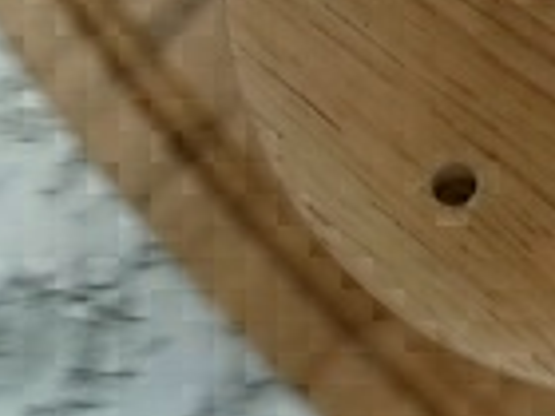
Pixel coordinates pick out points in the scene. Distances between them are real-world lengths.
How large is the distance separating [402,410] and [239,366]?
0.042 m

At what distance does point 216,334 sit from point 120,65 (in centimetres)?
6.1

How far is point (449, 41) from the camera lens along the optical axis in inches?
7.03

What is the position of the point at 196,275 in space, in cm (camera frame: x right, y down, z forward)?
(-1.6, 1.4, 25.2)

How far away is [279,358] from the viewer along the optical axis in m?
0.246

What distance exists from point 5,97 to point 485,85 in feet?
0.478

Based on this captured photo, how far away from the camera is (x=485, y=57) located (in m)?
0.177

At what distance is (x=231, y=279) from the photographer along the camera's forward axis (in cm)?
25.0

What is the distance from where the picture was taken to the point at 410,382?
23.7cm

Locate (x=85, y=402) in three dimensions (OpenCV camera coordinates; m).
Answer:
(-0.041, 0.042, 0.276)

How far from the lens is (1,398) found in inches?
11.14

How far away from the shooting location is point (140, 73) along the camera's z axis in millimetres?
260

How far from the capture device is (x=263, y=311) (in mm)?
247

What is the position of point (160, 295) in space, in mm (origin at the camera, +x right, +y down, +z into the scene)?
(-25, 19, 272)

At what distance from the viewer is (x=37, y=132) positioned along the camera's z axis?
28.6 centimetres
